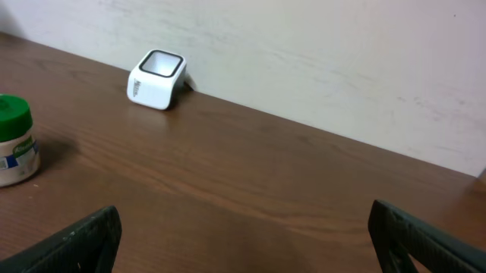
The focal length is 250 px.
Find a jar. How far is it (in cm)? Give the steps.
Position in the image: (19, 149)
Edge pixels: (20, 98), (20, 180)
Apparent size = 180 - 98 = 82 px
True size ≈ 9.1 cm
Distance from the camera = focal length * true size / apparent size = 250 * 9.1 / 82 = 27.7 cm
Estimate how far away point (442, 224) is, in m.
0.410
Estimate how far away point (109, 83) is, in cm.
54.4
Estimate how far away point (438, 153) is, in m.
0.596
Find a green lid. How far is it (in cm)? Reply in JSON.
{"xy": [16, 117], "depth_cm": 24.5}
